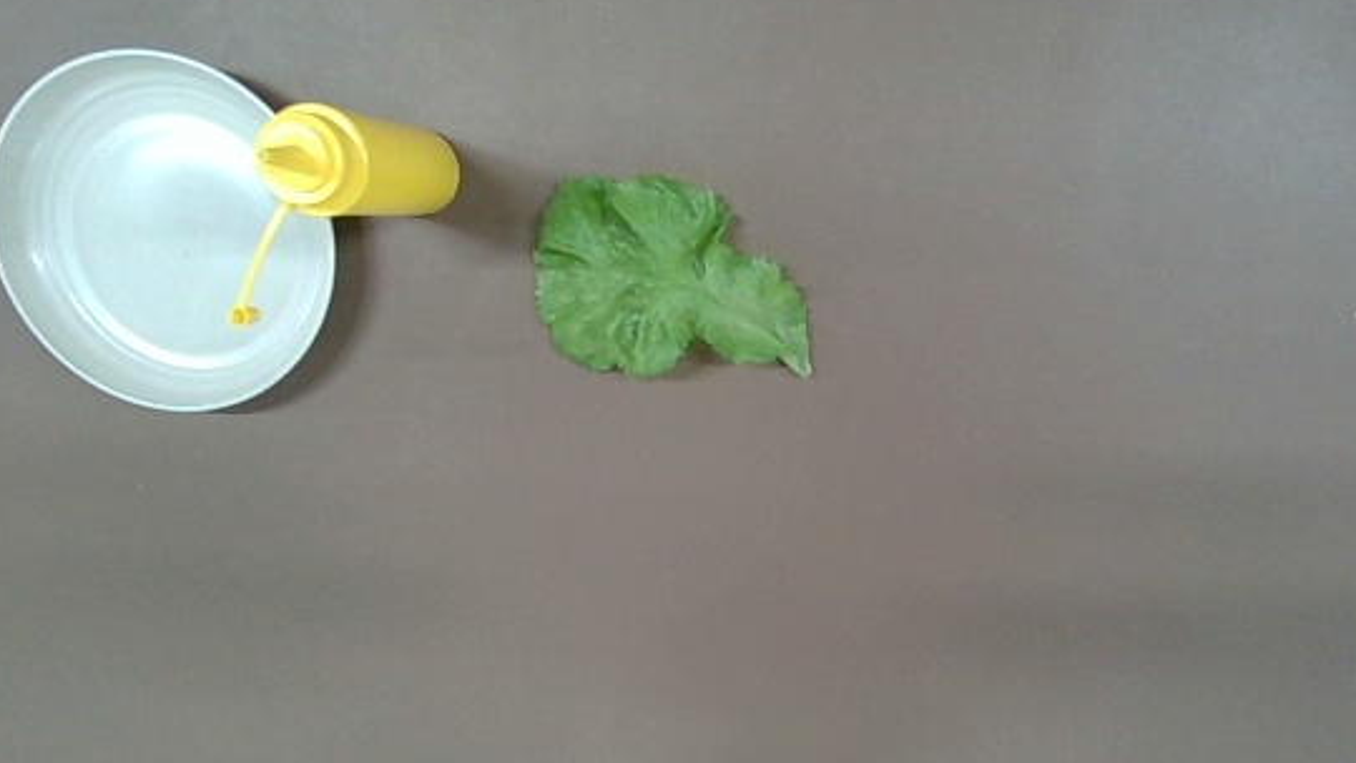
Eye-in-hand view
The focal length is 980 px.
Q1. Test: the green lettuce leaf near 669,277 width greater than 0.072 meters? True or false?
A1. True

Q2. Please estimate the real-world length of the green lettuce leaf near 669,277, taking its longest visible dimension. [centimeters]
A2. 14.4 centimeters

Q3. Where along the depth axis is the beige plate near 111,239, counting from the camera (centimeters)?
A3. 56.2 centimeters

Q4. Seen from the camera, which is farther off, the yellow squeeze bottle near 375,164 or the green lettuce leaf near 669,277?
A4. The green lettuce leaf

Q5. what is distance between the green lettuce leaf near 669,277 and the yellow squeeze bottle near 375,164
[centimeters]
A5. 17.2 centimeters

